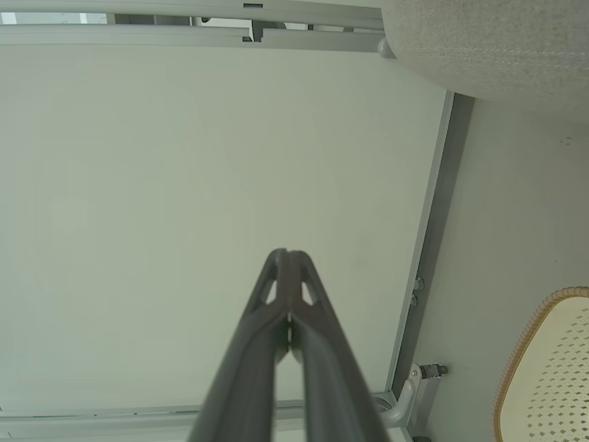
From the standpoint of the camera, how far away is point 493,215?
708 millimetres

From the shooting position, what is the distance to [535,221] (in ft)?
1.995

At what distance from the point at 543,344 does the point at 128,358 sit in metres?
0.926

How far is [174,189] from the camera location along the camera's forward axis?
0.748 m

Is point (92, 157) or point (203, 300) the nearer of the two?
point (92, 157)

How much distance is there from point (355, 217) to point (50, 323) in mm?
816

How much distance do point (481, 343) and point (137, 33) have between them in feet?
3.062

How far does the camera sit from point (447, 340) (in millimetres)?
873

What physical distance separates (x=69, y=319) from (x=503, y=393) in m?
0.934

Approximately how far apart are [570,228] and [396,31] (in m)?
0.413

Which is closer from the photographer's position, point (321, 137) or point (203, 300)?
point (321, 137)

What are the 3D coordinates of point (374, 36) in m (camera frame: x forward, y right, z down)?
(0.678, 0.154, -0.356)

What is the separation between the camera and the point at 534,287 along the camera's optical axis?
1.994 feet

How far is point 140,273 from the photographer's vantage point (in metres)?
0.813

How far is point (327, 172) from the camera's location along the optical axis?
30.43 inches

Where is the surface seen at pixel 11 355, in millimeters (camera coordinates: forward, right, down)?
(863, -764, 364)

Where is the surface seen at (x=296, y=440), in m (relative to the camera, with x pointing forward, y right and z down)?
(0.878, 0.006, 0.572)

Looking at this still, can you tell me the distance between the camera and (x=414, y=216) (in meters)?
0.837

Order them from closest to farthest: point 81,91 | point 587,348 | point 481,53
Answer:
point 481,53
point 587,348
point 81,91

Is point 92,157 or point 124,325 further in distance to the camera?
point 124,325

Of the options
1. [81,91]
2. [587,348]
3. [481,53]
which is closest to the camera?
[481,53]

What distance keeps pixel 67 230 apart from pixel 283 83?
22.73 inches

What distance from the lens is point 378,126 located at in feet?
2.447
